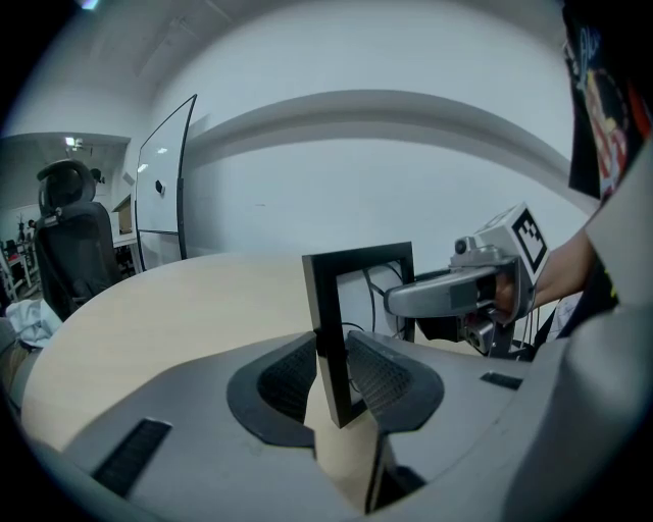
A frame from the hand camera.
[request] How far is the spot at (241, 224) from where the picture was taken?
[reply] around 35.2 inches
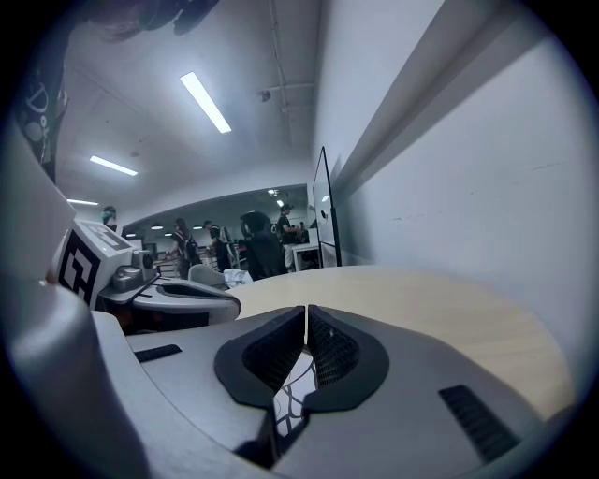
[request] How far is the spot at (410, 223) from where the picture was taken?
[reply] around 24.7 inches
